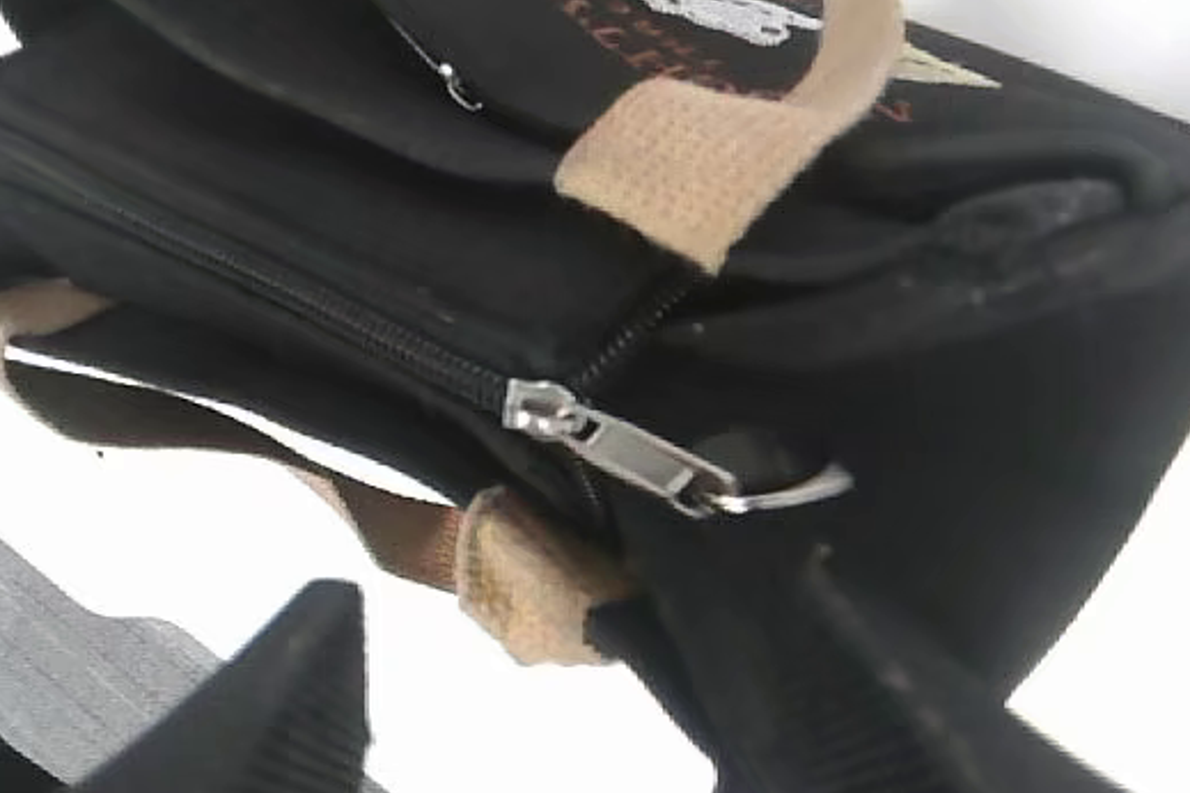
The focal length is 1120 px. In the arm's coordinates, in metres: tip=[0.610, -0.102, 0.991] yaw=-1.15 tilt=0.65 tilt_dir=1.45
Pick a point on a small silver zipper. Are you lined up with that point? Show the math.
Small silver zipper: at (553, 413)
Spot straight below the gripper: (1000, 444)
Offset right in the picture: about -0.022 m
Offset up in the picture: about 0.024 m
Picture right, in the arm's axes = (cos(yaw), sin(yaw)) = (cos(-1.15), sin(-1.15)) = (0.408, -0.913)
Picture up, in the arm's axes = (-sin(yaw), cos(yaw)) = (0.913, 0.408)
Move = offset right * picture right + offset up * picture up = -0.022 * (0.408, -0.913) + 0.024 * (0.913, 0.408) = (0.013, 0.030) m
Goal = tip + move = (0.610, -0.102) + (0.013, 0.030) = (0.623, -0.072) m
Length of the move = sqrt(0.013^2 + 0.030^2) = 0.033 m
Lined up (within 0.02 m)? 0.033 >= 0.02, so no
